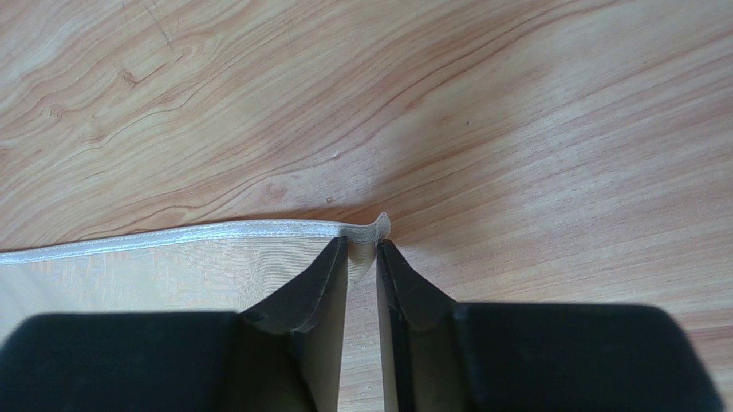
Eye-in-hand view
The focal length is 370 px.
At what distance from the camera does point <438, 212> appear, in metres?
0.145

I need to know: is point <484, 23> over 0.16 m from the camera?
No.

the camera and point <348, 65> less than 0.081 m apart?
No.

What distance is point <363, 161> from the camera at, in metres?
0.147

How far does point <118, 272> sit from point <363, 161>, in metres?
0.167

Point <118, 272>: how much farther than point <30, 24>, in metres?
0.044

From the camera, how far is point <710, 110>, in metres?
0.110

